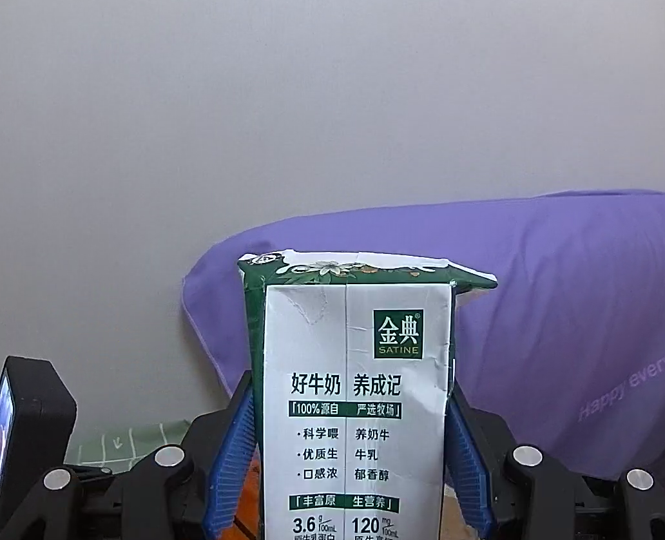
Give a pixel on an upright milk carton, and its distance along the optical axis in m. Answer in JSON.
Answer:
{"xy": [353, 466], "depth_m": 0.095}

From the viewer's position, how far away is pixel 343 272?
0.355 ft

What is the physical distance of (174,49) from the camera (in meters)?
0.400

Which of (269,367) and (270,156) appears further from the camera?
(270,156)

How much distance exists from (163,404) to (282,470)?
459 mm

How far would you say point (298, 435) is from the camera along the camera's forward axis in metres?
0.098

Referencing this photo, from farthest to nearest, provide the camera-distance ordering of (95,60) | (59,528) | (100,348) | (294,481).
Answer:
(100,348) > (95,60) > (294,481) > (59,528)

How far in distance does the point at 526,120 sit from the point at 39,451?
651 millimetres

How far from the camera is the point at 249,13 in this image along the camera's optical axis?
41.1 cm

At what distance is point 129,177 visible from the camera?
1.376 feet

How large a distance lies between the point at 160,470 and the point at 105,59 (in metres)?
0.497

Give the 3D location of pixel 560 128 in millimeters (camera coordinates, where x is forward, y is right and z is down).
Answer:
(538, 365, -231)

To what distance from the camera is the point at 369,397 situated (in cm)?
10.0

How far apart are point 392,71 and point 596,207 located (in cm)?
37.1

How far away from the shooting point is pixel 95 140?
40.0 cm

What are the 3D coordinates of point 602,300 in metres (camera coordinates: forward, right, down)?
(0.435, 0.353, 0.038)

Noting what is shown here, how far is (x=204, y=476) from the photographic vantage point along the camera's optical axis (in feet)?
0.238

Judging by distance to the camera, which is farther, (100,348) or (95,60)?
(100,348)
